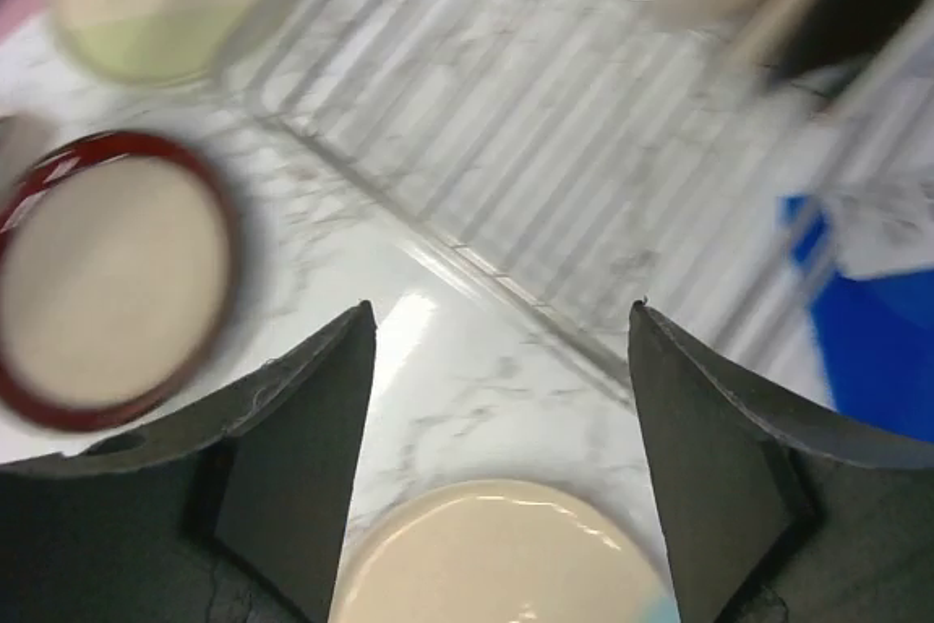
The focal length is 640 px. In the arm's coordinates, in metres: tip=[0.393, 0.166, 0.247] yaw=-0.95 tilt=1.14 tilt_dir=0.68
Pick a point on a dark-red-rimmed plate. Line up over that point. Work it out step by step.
Dark-red-rimmed plate: pixel (85, 153)
Going straight down, the gripper lands at: (557, 377)
Gap right in the picture ≈ -0.330 m
Gap up in the picture ≈ 0.159 m
Picture right, in the arm's axes = (cos(yaw), sin(yaw)) = (cos(-0.95), sin(-0.95)) = (0.582, -0.813)
Picture up, in the arm's axes = (-sin(yaw), cos(yaw)) = (0.813, 0.582)
Move = gap right * picture right + gap up * picture up = -0.330 * (0.582, -0.813) + 0.159 * (0.813, 0.582) = (-0.063, 0.361) m
Target = tip + move = (0.393, 0.166) + (-0.063, 0.361) = (0.330, 0.527) m
Distance to move = sqrt((-0.063)^2 + 0.361^2) = 0.366 m
Lined up before moving (within 0.02 m)? 0.366 >= 0.02, so no
